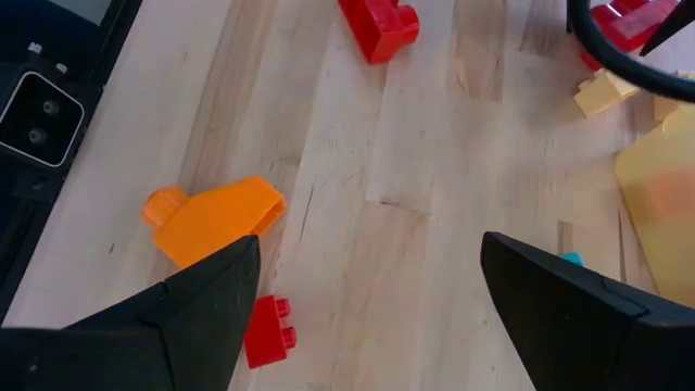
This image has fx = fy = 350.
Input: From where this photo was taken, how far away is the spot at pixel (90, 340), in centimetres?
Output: 4.4
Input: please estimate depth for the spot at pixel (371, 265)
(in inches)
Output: 8.7
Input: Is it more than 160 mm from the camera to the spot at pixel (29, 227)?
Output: yes
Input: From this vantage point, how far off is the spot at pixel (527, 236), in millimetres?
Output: 234
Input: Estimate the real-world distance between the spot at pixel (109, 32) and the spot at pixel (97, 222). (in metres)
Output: 0.139
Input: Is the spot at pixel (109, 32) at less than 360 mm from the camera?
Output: yes
